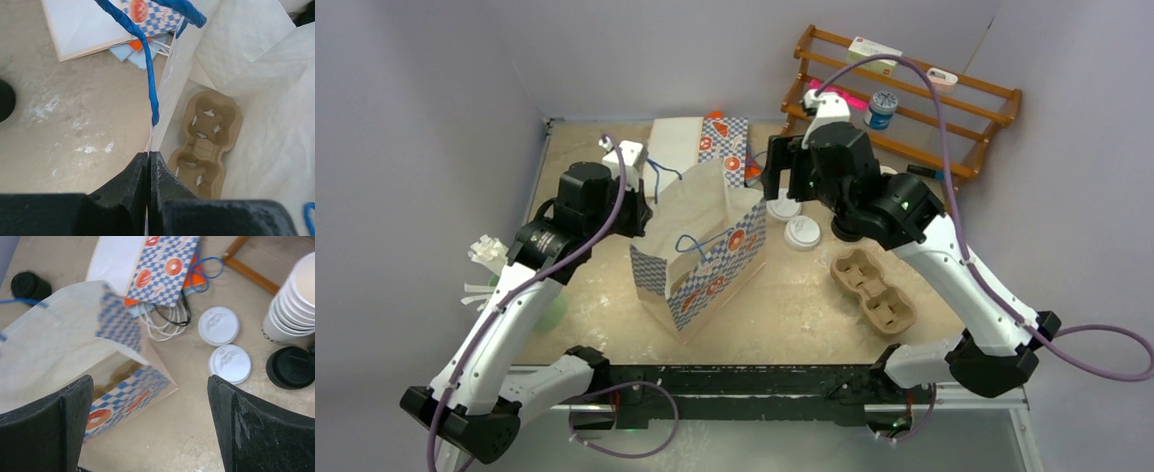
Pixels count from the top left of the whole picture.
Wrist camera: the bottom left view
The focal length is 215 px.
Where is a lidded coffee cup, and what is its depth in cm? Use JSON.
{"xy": [28, 286], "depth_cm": 55.8}
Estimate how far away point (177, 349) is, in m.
0.51
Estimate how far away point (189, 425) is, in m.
0.48
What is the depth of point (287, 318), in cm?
33.7
